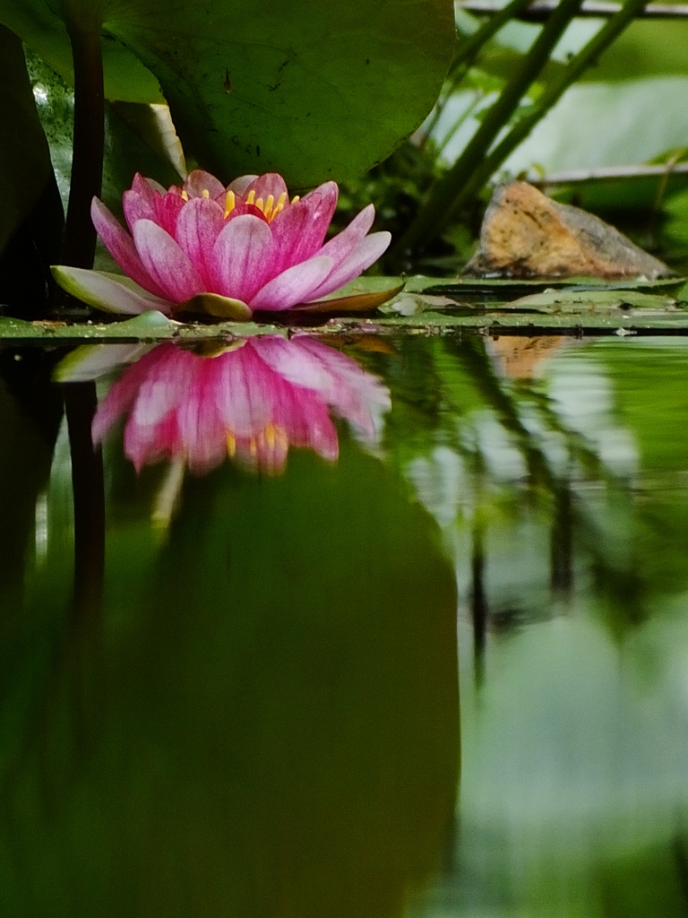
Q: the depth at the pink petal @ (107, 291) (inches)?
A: Around 21.3 in.
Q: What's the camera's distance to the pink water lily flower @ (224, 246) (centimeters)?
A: Around 52.4 cm.
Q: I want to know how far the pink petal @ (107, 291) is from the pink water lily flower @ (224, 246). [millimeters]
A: Around 46 mm.
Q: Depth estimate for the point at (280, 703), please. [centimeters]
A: Around 26.6 cm.
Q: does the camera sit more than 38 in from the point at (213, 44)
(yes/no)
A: No.
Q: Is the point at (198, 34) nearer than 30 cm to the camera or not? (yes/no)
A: No.
